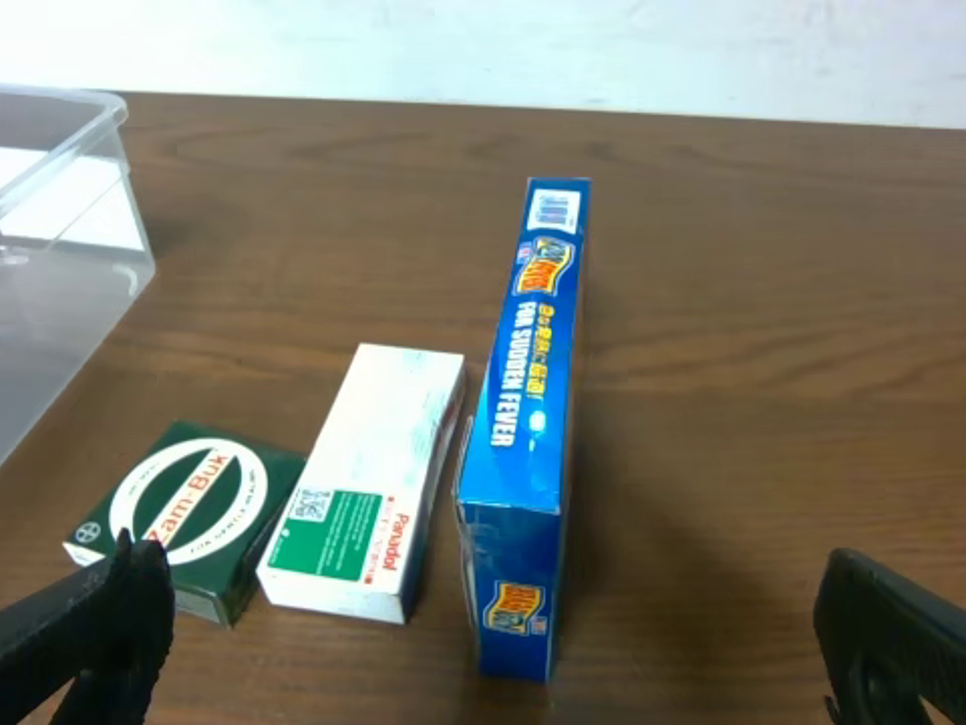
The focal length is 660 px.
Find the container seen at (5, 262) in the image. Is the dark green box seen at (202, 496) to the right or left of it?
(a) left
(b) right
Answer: b
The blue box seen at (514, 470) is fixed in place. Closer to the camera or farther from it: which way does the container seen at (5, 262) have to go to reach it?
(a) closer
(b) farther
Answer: a
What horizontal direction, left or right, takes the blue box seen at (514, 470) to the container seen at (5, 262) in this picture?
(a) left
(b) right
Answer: a
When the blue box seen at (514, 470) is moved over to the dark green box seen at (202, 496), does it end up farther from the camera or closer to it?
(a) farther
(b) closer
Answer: a
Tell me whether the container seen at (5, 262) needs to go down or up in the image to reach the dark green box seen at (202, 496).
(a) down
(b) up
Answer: a
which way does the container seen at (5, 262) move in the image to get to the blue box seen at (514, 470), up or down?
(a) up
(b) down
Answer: b
